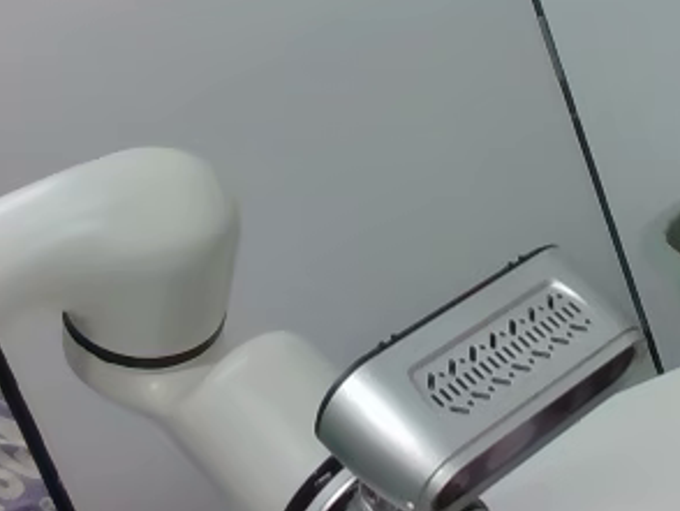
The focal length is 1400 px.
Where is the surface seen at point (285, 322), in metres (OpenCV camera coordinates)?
(-0.034, 0.042, 0.898)

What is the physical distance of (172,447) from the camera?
35.49 inches

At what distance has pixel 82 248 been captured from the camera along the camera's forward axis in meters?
0.48

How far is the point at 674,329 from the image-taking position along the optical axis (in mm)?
913

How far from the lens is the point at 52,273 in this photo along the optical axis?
478 millimetres

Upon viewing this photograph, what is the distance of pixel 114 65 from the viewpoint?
84.5 cm

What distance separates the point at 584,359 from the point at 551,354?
0.033 feet

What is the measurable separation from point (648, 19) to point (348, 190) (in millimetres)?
215

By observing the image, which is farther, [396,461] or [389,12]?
[389,12]

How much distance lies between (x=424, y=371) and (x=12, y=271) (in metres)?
0.14

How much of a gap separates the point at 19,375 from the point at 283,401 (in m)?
0.44

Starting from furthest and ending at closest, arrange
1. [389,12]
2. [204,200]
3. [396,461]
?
[389,12] > [204,200] > [396,461]

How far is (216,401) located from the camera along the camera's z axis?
0.49 m

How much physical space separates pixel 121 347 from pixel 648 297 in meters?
0.49

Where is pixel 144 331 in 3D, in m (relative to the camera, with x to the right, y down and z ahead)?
(-0.067, 0.026, 0.493)

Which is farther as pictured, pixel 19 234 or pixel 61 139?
pixel 61 139

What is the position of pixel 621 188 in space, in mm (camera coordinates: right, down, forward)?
(179, -42, 882)

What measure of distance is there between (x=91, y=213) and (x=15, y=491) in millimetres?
872

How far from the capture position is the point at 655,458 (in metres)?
0.75

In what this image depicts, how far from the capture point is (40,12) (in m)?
0.83

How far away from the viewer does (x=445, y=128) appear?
86.5 centimetres

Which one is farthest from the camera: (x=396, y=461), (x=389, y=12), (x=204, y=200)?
(x=389, y=12)
